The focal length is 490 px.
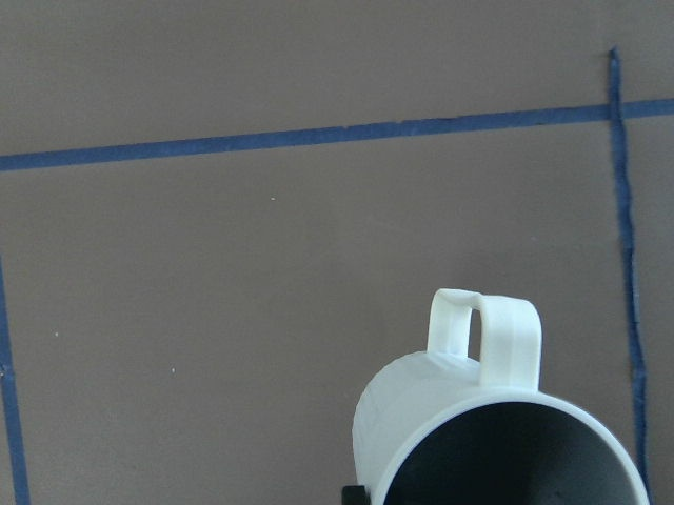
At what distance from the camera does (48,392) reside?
0.32 metres

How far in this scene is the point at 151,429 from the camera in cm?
31.8

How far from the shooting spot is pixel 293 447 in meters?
0.32

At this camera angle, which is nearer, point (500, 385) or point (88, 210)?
point (500, 385)

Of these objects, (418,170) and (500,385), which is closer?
(500,385)

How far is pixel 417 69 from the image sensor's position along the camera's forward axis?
303 millimetres

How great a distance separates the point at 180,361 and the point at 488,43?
27.8 centimetres

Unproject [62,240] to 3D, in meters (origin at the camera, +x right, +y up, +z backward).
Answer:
(-0.176, 0.010, -0.314)

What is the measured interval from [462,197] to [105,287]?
0.768 ft

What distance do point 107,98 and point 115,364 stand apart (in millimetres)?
170

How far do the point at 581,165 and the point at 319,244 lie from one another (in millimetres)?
170

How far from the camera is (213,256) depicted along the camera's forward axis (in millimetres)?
312

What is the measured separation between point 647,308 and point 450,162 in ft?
0.50

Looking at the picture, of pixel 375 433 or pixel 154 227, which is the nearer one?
pixel 375 433

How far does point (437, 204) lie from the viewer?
306 millimetres

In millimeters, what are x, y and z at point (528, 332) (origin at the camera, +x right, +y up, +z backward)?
(74, -30, -191)

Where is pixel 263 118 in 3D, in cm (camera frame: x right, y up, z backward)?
(-4.6, 8.6, -30.7)

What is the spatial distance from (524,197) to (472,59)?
9.1 centimetres

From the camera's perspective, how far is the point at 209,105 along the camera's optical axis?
0.31 metres

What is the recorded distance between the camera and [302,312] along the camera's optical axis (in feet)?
1.02

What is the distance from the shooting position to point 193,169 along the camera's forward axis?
0.31 metres
